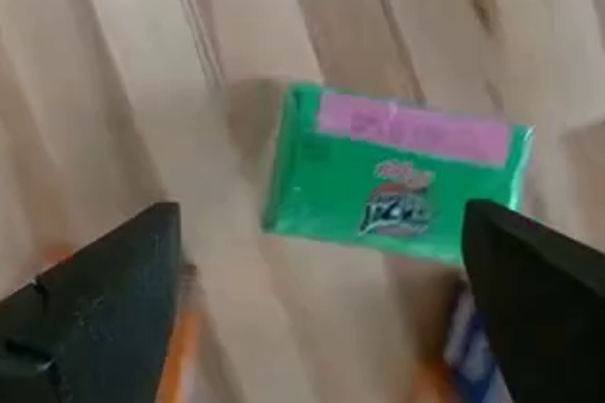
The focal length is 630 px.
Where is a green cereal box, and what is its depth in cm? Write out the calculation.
Position in the image: (384, 162)
Opposite edges: (276, 155), (519, 198)
Span in pixels = √((519 - 276)² + (198 - 155)²) = 247 px
Actual span ≈ 6.9 cm
Distance from the camera = focal length × actual span / span in pixels = 630 × 6.9 / 247 = 17.6 cm
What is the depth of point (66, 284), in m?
0.07
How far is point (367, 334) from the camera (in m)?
0.31
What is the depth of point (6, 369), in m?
0.05
